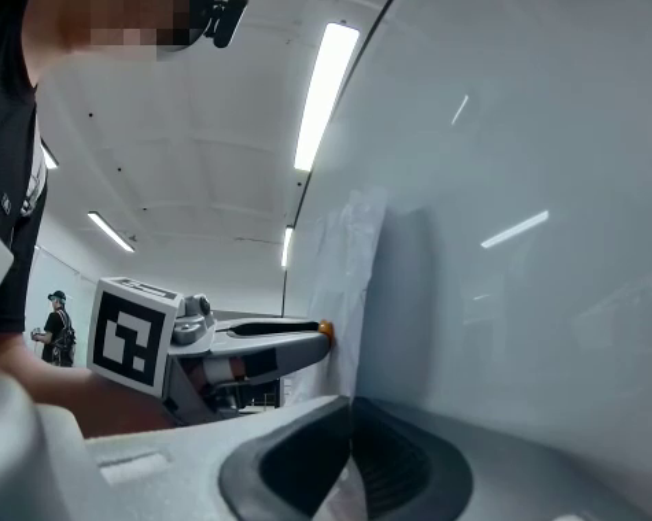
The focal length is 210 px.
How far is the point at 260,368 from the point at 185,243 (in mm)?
5260

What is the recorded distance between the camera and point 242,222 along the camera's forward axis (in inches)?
157.46

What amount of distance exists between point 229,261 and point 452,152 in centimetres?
492.4

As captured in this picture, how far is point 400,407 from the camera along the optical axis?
0.264ft

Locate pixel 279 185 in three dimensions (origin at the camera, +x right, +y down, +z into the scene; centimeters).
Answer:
(-75.0, -119.8, 329.0)

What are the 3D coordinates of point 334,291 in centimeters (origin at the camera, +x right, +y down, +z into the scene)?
(0.8, 2.9, 19.5)

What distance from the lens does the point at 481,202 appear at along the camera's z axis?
62 millimetres

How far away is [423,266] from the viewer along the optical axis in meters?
0.09

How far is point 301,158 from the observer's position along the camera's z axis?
183.7cm

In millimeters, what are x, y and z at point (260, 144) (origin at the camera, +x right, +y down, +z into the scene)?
(-906, -1579, 2676)

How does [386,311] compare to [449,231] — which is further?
[386,311]

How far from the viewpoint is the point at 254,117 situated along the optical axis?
2.32 m

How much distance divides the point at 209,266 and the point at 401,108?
499.9 centimetres

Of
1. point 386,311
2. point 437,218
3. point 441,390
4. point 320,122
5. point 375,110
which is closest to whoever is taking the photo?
point 441,390

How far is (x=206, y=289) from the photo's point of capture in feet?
13.99

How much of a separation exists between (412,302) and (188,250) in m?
5.29

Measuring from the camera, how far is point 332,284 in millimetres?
200

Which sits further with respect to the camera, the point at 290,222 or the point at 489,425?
the point at 290,222

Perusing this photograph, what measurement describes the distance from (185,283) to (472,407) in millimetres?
5228

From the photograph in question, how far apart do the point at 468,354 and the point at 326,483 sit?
0.09m

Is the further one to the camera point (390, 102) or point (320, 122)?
point (320, 122)

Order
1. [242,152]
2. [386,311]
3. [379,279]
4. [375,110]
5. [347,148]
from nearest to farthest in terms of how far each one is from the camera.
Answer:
[386,311]
[379,279]
[375,110]
[347,148]
[242,152]

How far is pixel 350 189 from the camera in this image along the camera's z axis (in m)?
0.21
